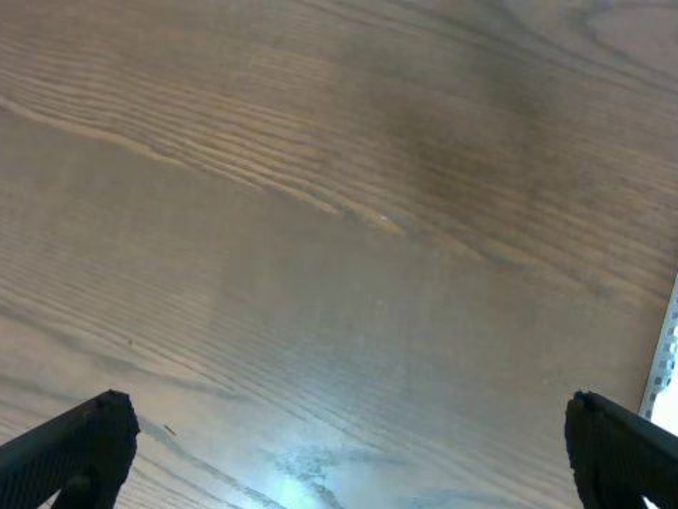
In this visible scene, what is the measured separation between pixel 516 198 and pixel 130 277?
36.2cm

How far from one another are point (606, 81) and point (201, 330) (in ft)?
1.424

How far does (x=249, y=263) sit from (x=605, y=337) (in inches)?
12.33

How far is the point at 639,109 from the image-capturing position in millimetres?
406

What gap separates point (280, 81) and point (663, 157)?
0.357m

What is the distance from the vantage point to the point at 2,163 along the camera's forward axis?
1.543 feet

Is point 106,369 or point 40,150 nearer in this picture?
point 106,369

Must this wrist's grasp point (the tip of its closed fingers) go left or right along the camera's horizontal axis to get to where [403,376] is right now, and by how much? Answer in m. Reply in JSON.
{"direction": "right", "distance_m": 0.054}

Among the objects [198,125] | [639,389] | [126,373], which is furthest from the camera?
[198,125]

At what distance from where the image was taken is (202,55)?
18.33 inches

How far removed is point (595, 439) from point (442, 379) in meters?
0.313

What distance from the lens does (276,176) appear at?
0.434 metres

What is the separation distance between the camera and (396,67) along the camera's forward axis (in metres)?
0.439

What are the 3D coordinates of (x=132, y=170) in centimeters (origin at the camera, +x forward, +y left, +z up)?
(45.2, 20.3, 8.3)

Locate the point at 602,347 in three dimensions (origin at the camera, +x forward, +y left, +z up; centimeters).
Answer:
(37.5, -21.9, -7.7)

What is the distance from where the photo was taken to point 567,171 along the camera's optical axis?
0.403 m

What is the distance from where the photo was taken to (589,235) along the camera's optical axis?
0.392 meters

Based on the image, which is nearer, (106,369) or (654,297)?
(654,297)

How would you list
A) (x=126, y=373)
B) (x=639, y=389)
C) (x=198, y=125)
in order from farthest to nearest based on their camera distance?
1. (x=198, y=125)
2. (x=126, y=373)
3. (x=639, y=389)

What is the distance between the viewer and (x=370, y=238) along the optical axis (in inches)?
16.28

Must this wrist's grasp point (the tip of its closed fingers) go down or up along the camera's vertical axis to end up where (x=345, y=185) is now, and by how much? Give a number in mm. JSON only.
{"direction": "up", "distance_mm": 97}

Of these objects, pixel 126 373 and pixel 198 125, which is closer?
pixel 126 373

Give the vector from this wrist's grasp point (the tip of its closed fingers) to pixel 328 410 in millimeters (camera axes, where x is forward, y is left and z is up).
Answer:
(297, 9, -100)

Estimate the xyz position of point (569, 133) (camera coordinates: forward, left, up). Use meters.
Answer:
(0.409, -0.208, 0.109)

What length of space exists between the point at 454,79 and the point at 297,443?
1.175 feet

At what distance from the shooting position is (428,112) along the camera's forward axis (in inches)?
16.84

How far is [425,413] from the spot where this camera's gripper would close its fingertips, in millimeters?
313
